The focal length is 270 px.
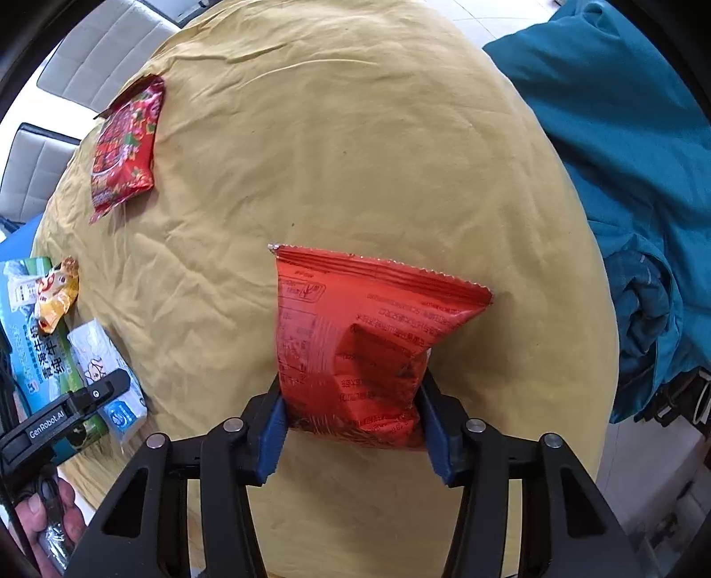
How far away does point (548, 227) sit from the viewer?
0.303ft

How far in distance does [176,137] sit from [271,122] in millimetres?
78

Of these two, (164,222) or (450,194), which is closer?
(450,194)

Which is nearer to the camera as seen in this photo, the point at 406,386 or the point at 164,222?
the point at 406,386

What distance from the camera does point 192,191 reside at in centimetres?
12.9

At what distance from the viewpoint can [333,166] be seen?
10.6 cm

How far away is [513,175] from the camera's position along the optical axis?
90 mm

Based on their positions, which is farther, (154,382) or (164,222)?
(154,382)

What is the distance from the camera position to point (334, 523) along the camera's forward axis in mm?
149

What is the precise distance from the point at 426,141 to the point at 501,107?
1.69 inches

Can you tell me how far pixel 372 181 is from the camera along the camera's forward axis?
4.06 inches

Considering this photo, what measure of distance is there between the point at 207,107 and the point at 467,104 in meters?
0.142

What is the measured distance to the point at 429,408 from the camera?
84mm

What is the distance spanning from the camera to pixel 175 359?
151 millimetres

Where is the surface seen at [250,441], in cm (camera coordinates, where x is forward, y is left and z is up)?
(7.0, 3.1, -4.2)

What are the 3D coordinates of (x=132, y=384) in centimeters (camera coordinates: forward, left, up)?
(16.2, 18.3, -6.8)

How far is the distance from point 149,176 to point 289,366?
0.165 meters

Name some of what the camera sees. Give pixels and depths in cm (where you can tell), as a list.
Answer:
- tissue pack (102, 370)
- box (40, 338)
- orange-red snack bag (360, 338): 8.1 cm
- teal jacket (622, 178)
- red bag (125, 147)
